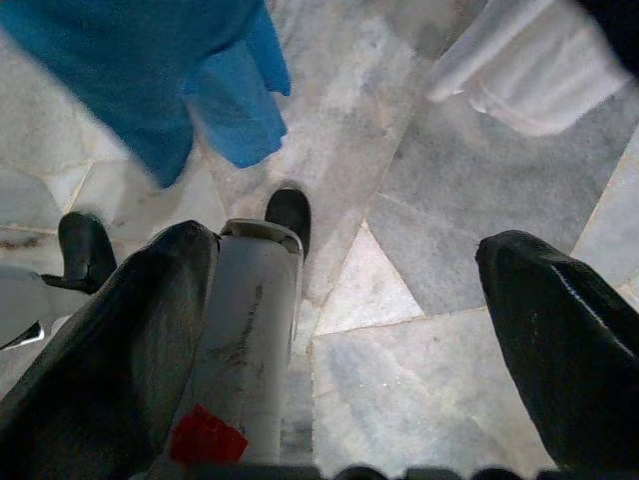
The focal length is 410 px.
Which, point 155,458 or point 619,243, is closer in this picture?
point 155,458

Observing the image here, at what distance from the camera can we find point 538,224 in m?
0.619

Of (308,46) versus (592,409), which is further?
(308,46)

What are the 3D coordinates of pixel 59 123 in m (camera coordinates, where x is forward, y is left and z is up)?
(0.598, 0.389, 0.168)

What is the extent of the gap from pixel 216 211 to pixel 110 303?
1.843 feet

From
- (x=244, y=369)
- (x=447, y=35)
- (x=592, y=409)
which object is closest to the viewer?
(x=592, y=409)

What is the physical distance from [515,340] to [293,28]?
23.62 inches

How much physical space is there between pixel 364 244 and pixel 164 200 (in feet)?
1.024

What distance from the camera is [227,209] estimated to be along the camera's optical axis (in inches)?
24.01

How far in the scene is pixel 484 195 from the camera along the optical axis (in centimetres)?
61.3

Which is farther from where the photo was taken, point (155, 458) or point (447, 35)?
point (447, 35)

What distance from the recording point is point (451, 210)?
615mm

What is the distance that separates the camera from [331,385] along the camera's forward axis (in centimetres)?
63.8

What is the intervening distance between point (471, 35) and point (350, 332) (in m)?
0.477

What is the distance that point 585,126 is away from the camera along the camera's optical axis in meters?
0.603

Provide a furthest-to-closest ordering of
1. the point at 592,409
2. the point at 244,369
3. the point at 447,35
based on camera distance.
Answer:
1. the point at 447,35
2. the point at 244,369
3. the point at 592,409

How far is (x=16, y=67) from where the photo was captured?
590 mm

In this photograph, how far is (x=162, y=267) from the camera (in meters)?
0.073

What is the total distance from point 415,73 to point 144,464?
2.022 feet

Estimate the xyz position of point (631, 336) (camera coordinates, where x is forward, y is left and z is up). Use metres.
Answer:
(0.061, -0.047, -0.015)

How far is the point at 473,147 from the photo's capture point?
0.604 metres

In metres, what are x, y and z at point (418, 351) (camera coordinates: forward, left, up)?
(0.638, -0.157, -0.182)
